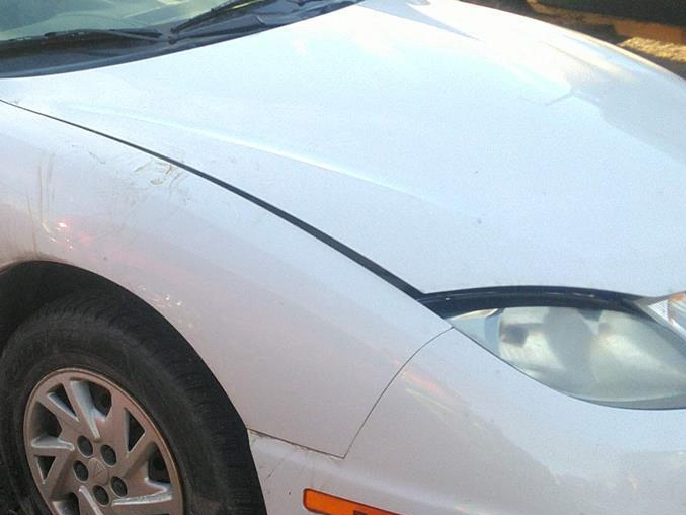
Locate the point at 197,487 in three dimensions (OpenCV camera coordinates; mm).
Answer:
(-264, 417, 2159)

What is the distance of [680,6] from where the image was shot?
4.87 m

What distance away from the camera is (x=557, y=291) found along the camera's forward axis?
2039mm

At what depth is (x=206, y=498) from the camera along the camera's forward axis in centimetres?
216

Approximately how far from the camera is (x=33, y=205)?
2.23 meters

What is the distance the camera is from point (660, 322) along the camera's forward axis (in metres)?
2.11

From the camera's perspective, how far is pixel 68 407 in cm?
236

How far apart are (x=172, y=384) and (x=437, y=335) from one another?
0.50 metres

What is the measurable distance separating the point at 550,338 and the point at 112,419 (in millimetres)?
832

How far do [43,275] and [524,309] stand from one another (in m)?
0.98

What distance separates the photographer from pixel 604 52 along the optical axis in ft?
10.6

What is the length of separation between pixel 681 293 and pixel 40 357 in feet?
3.93

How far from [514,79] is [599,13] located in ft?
8.21

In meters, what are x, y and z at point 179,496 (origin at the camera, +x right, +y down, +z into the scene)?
(-0.30, 0.45, 2.22)

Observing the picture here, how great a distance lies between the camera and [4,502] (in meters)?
2.79

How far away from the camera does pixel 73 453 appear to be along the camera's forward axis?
236 centimetres

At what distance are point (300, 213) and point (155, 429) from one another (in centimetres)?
50

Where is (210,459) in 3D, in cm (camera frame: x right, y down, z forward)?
(-24, 36, 212)
